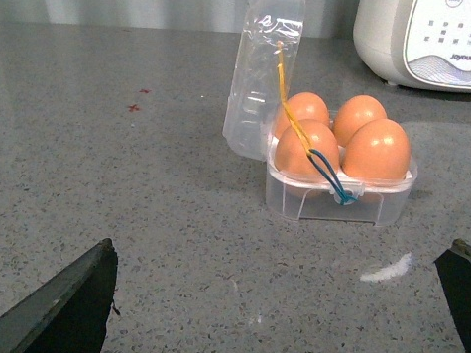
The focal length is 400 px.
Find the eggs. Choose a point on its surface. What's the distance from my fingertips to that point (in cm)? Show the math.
Where the fingertips would meet: pixel (276, 254), depth ≈ 10.2 cm
Eggs: pixel (377, 150), depth ≈ 24.4 cm
Ahead = object depth − fingertip depth = 24.4 − 10.2 = 14.2 cm
Right of the fingertips ≈ 7.5 cm
Down from the fingertips ≈ -3.4 cm
Straight-line distance = √(ahead² + right² + down²) = √(14.2² + 7.5² + (-3.4)²) = 16.4 cm
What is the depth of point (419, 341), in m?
0.192
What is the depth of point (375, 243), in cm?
25.1
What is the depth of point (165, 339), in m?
0.187
